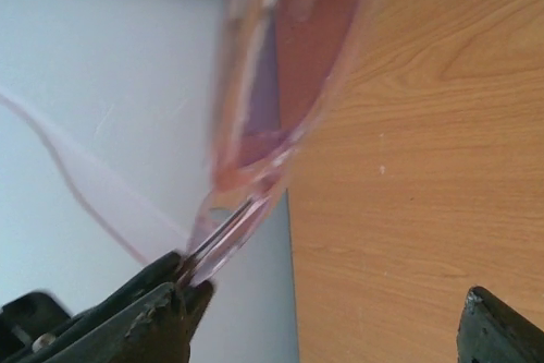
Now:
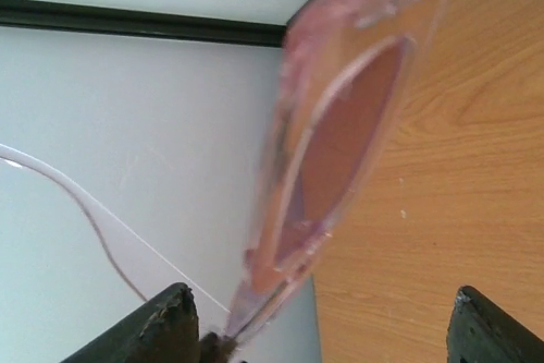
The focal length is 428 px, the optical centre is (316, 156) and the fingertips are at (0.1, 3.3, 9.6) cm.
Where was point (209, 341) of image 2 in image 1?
[170, 260]
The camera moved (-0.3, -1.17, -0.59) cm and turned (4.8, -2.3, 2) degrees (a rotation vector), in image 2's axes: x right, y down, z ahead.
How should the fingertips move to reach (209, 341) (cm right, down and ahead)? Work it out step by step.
Same point in image 1: (170, 260)
Lens distortion: small
With the camera's turn undone = (170, 260) rotated by (-4.8, 2.3, -2) degrees = (190, 302)
Disparity in y = 302 - 341 = -39 px
Pixels from centre = 302 - 156 = 146 px
Depth = (focal length * move down - pixels from centre * move ahead) / disparity = (428 * (-1.17) - 146 * (-0.59)) / (-39) = (-500.76 - (-86.14)) / (-39) = -414.62 / (-39) = 10.6 cm
Right of the camera = (x - centre x) * depth / focal length = (209 - 316) * 10.6 / 428 = -2.6 cm
Down from the camera = (y - centre y) * depth / focal length = (341 - 156) * 10.6 / 428 = 4.6 cm
From the fingertips = (right, down, depth) - fingertips = (-2.6, 4.6, 10.6) - (0.1, 3.3, 9.6) = (-2.7, 1.3, 1.0) cm
Between the fingers? maybe
